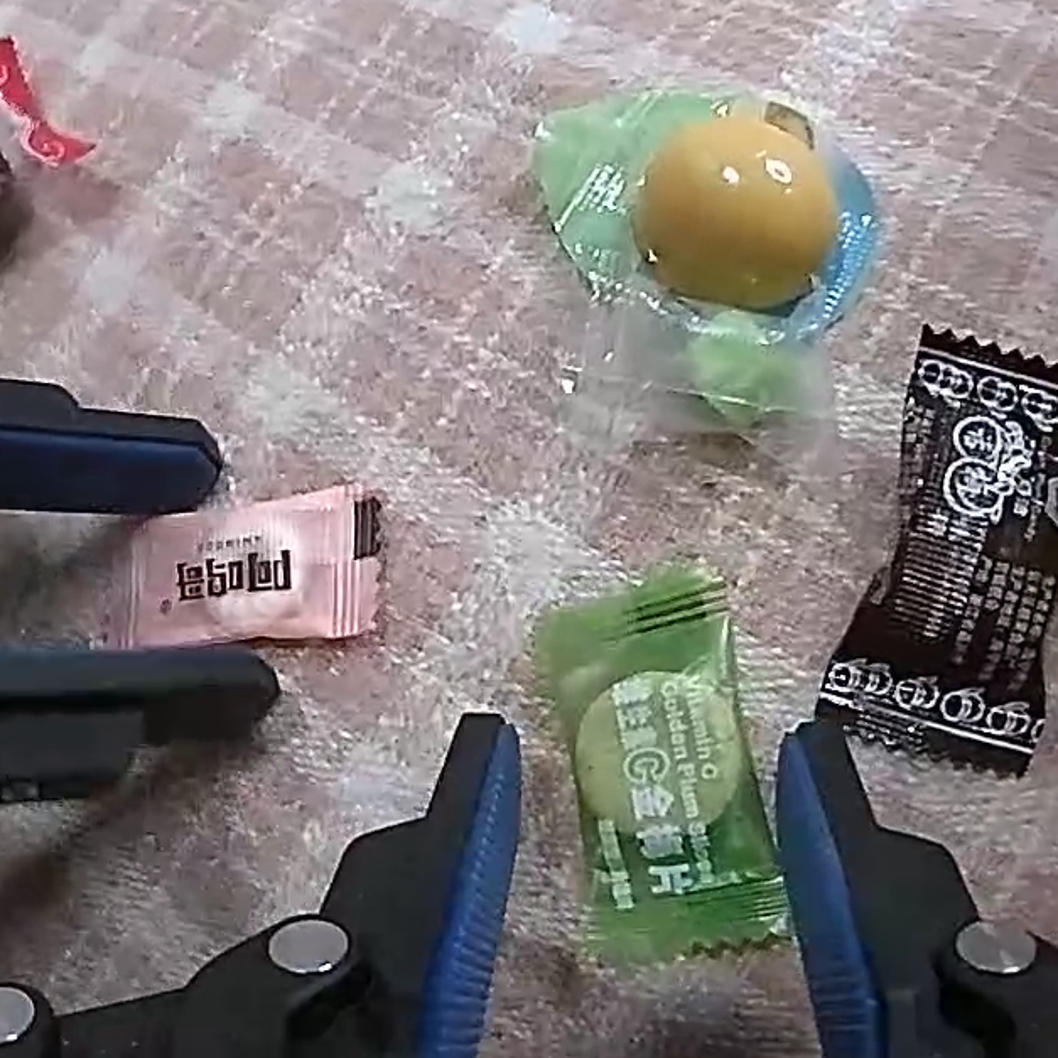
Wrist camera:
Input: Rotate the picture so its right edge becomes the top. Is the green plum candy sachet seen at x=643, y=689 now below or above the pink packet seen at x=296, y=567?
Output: above
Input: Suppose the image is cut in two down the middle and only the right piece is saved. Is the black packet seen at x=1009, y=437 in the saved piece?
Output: yes
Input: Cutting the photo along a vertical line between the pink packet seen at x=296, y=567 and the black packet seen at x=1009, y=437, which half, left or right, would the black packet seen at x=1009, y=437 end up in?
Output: right
